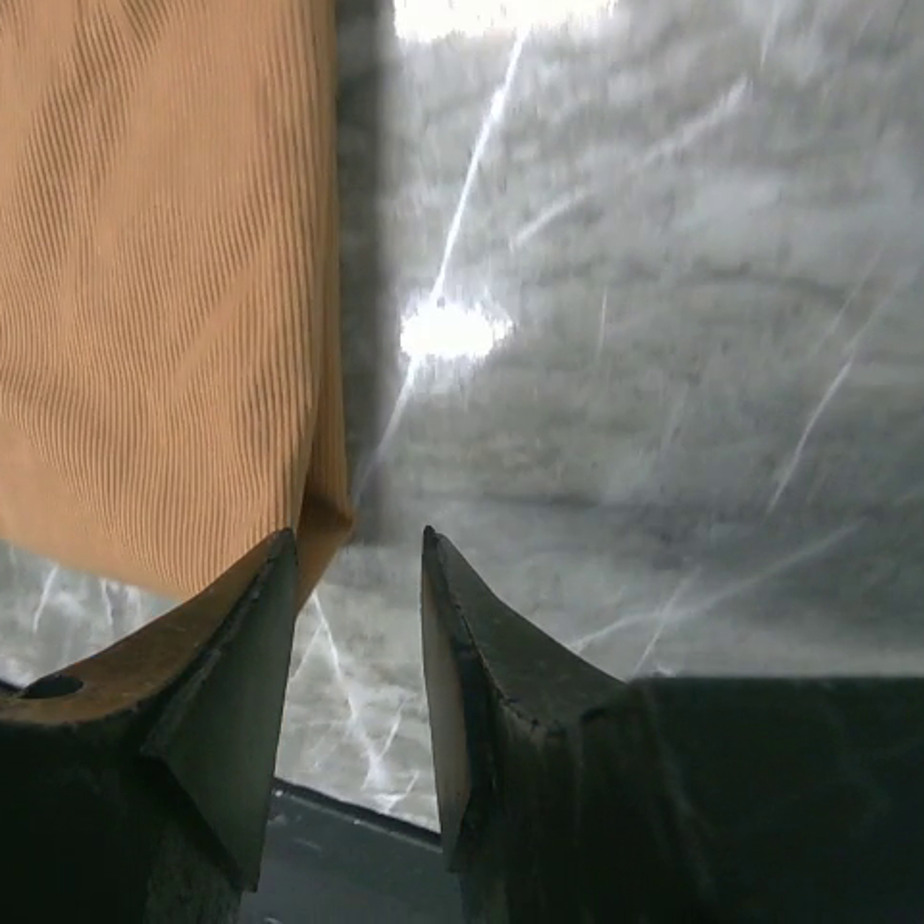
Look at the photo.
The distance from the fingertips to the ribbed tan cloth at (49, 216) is 0.104 m.
